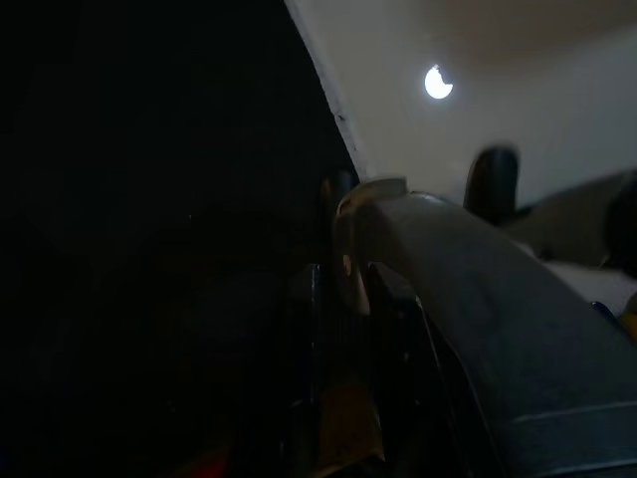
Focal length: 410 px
the spot at (622, 460) compared to the spot at (245, 50), nearer - The spot at (622, 460)
the spot at (347, 171) compared to the spot at (451, 245), nearer - The spot at (451, 245)
the spot at (222, 170) compared to the spot at (513, 186), nearer - The spot at (222, 170)
the spot at (177, 207) depth (from camera) - 607 mm
distance from the spot at (222, 170) to the spot at (513, 186) - 491 mm
